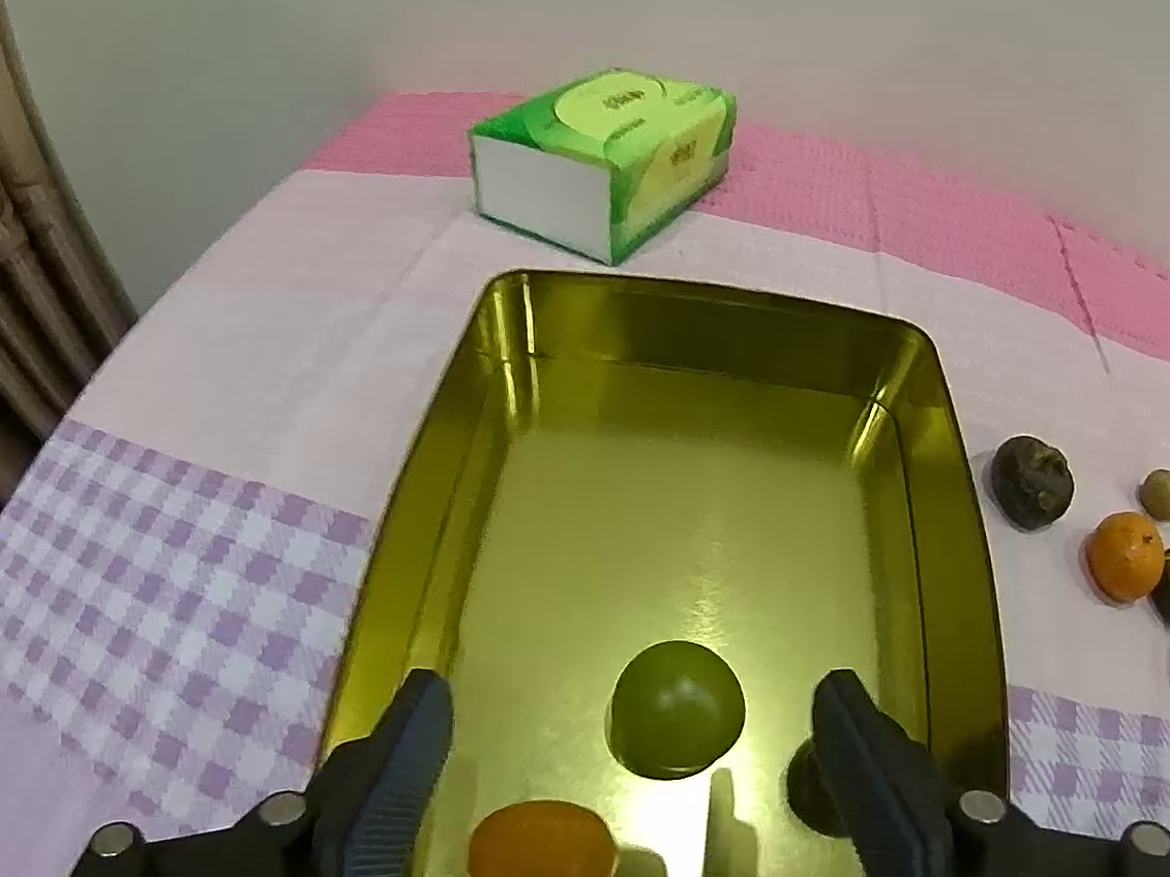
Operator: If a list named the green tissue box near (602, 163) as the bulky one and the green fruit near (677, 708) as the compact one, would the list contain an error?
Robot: No
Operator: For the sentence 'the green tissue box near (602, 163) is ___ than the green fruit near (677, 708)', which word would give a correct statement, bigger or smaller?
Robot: Bigger
